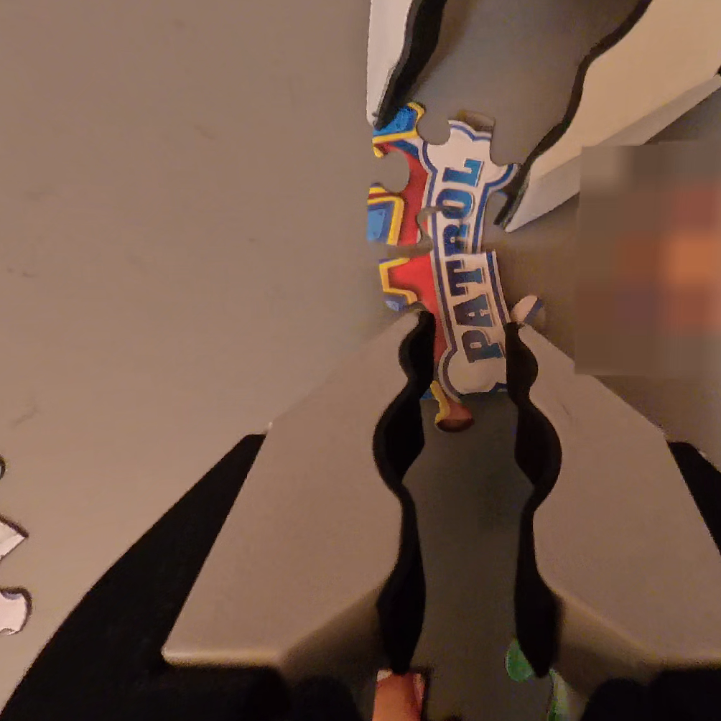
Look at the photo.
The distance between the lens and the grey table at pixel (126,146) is 0.168 m.
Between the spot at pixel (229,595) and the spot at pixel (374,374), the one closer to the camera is the spot at pixel (229,595).
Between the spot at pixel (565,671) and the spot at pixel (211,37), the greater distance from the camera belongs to the spot at pixel (211,37).
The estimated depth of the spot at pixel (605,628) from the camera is 0.061 m.
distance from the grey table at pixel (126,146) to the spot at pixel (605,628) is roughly 0.162 m
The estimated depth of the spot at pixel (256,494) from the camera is 0.089 m.
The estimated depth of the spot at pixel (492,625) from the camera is 0.147 m.
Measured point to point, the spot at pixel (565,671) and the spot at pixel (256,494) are 0.050 m apart.
